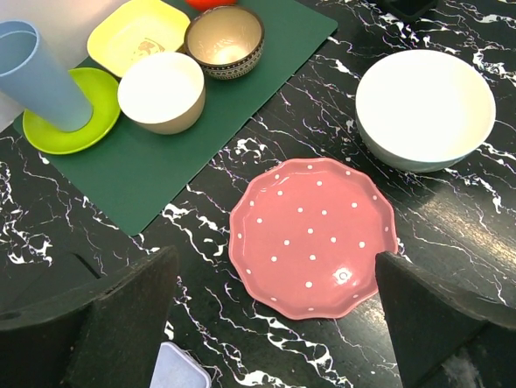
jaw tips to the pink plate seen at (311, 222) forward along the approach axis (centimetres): 17.9
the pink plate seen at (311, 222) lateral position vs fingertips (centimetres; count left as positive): -3.8
